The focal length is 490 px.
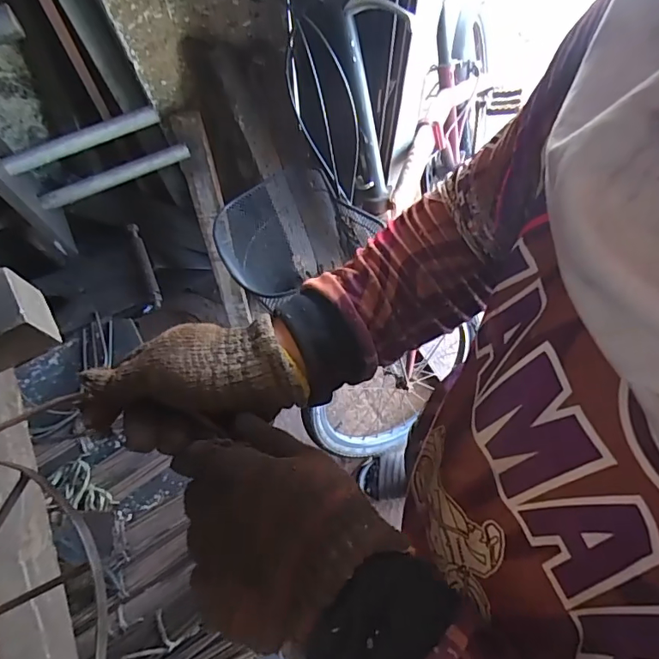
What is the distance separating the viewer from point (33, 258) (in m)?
0.952

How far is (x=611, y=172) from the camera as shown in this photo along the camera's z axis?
15.7cm

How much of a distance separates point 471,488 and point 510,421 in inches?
2.23

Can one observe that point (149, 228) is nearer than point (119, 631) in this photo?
No

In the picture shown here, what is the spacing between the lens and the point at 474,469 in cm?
28.6

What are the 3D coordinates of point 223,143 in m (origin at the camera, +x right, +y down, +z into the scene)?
(-0.220, -0.391, 1.009)

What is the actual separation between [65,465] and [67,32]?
730 mm

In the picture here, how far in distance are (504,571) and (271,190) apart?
927mm

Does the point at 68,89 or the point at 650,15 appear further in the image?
the point at 68,89

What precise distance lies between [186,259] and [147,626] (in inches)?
31.95

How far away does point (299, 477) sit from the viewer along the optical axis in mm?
274

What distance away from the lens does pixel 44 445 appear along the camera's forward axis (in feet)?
2.896

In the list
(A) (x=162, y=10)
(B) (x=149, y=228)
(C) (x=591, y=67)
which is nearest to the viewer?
(C) (x=591, y=67)

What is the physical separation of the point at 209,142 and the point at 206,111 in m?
0.058

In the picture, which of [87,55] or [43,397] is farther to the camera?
[43,397]

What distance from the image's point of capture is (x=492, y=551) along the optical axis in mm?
281

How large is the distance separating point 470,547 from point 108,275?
927 millimetres

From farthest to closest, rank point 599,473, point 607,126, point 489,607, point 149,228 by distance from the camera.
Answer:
point 149,228, point 489,607, point 599,473, point 607,126

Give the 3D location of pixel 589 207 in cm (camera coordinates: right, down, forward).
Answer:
(8.7, -4.1, 15.7)

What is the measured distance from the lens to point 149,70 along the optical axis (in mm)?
865

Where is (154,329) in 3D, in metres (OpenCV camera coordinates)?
(-0.456, -0.004, 1.292)

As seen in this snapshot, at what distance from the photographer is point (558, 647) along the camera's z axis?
0.832 feet

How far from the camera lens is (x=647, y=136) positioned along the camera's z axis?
150mm
